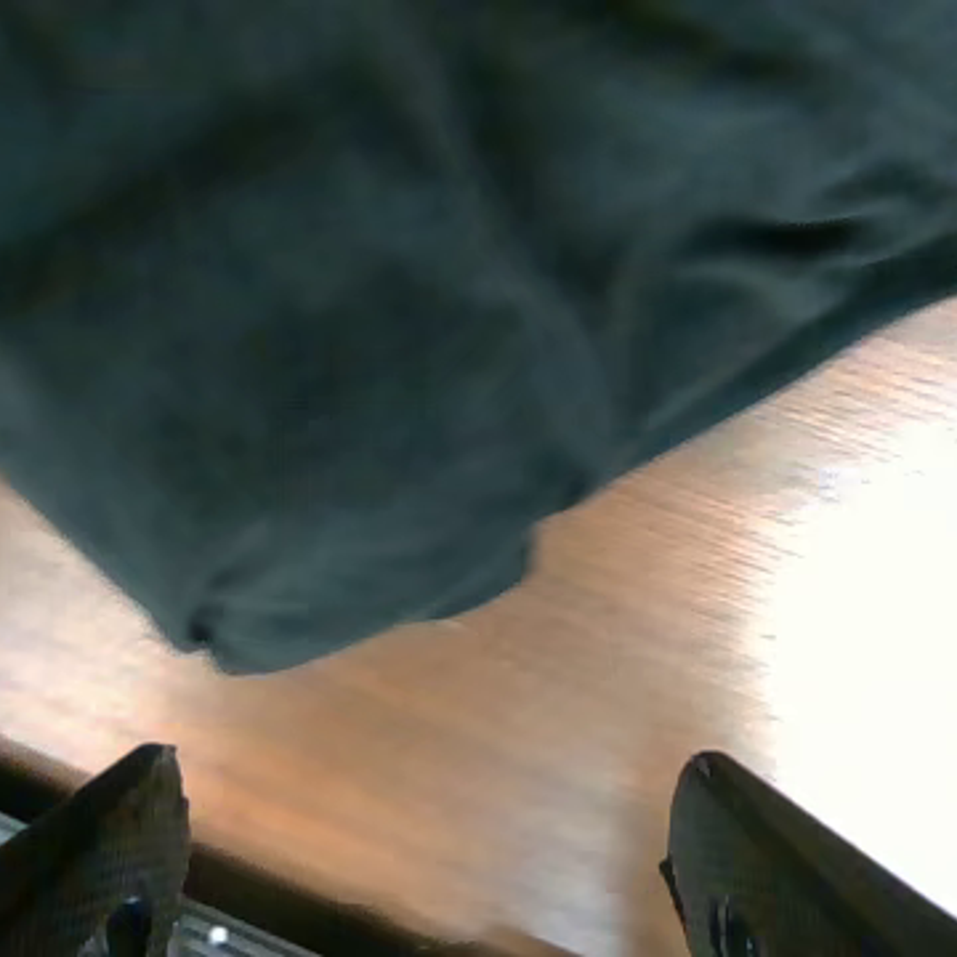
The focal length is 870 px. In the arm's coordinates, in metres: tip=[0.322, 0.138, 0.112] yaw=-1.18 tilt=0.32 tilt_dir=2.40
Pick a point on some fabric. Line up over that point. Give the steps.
Fabric: pixel (320, 269)
Spot straight below the gripper: (585, 360)
Error right in the image ≈ -0.059 m
Error up in the image ≈ 0.017 m
Image right, in the arm's axes = (cos(yaw), sin(yaw)) = (cos(-1.18), sin(-1.18)) = (0.381, -0.925)
Image up, in the arm's axes = (-sin(yaw), cos(yaw)) = (0.925, 0.381)
Move = error right · image right + error up · image up = -0.059 · (0.381, -0.925) + 0.017 · (0.925, 0.381) = (-0.007, 0.061) m
Target = tip + move = (0.322, 0.138) + (-0.007, 0.061) = (0.315, 0.199) m
Length of the move = √((-0.007)² + 0.061²) = 0.061 m
Lined up before the move (within 0.02 m)? 0.061 ≥ 0.02, so no
